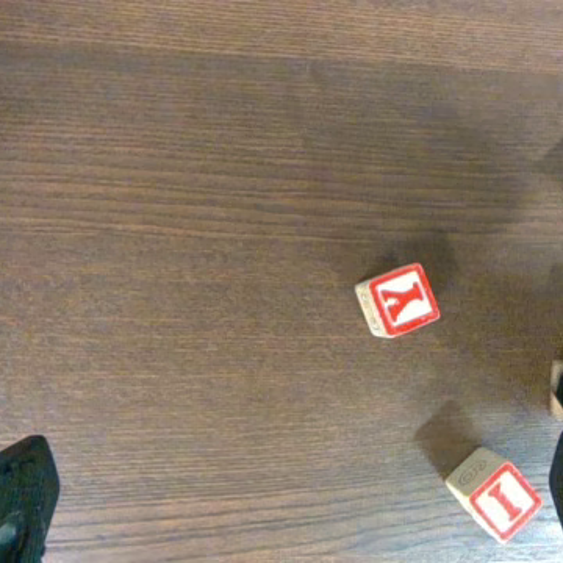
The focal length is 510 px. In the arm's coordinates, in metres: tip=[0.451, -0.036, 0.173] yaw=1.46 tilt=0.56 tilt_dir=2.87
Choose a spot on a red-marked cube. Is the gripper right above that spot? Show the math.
Red-marked cube: pixel (398, 304)
Spot straight below the gripper: (271, 378)
Gap right in the picture ≈ 0.061 m
Gap up in the picture ≈ 0.039 m
Picture right, in the arm's axes = (cos(yaw), sin(yaw)) = (cos(1.46), sin(1.46)) = (0.111, 0.994)
Picture up, in the arm's axes = (-sin(yaw), cos(yaw)) = (-0.994, 0.111)
Move = gap right × picture right + gap up × picture up = 0.061 × (0.111, 0.994) + 0.039 × (-0.994, 0.111) = (-0.032, 0.065) m
Goal = tip + move = (0.451, -0.036) + (-0.032, 0.065) = (0.419, 0.029) m
Distance to move = √((-0.032)² + 0.065²) = 0.072 m
Lined up (within 0.02 m)? 0.072 ≥ 0.02, so no
